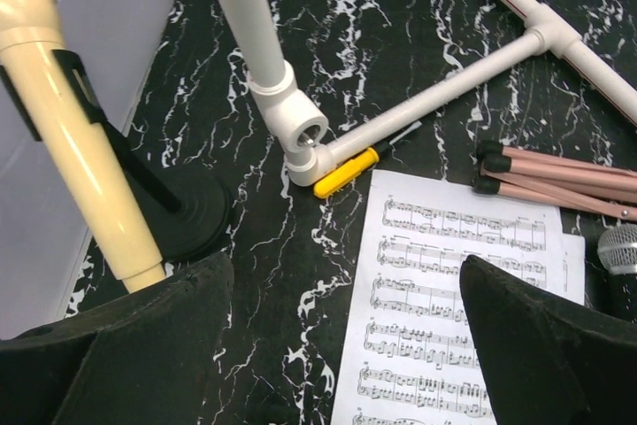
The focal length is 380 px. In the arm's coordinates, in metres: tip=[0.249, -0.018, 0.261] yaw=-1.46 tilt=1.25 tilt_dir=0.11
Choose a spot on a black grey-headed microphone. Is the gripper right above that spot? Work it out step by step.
Black grey-headed microphone: at (627, 243)
Where the gripper would land: (350, 323)
Offset right in the picture ≈ 0.261 m
Offset up in the picture ≈ 0.067 m
Picture right, in the arm's axes = (cos(yaw), sin(yaw)) = (cos(-1.46), sin(-1.46)) = (0.111, -0.994)
Picture up, in the arm's axes = (-sin(yaw), cos(yaw)) = (0.994, 0.111)
Move = offset right × picture right + offset up × picture up = 0.261 × (0.111, -0.994) + 0.067 × (0.994, 0.111) = (0.096, -0.252) m
New position = tip + move = (0.249, -0.018) + (0.096, -0.252) = (0.345, -0.270) m
Distance to move = √(0.096² + (-0.252)²) = 0.270 m
Lined up (within 0.02 m)? 0.270 ≥ 0.02, so no
